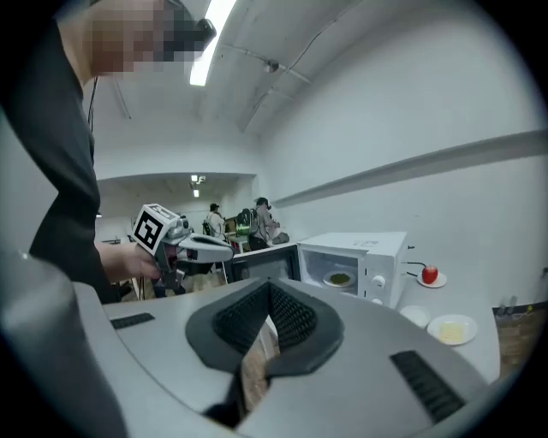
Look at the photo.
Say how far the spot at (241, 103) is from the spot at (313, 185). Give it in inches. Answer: That's roughly 81.4 in.
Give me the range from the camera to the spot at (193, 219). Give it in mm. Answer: Approximately 5582 mm.
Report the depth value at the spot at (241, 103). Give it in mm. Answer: About 1950 mm.
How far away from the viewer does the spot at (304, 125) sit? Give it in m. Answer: About 1.658 m.
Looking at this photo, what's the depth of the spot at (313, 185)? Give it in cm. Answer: Somewhere near 172.7 cm.
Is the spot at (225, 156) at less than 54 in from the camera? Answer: no
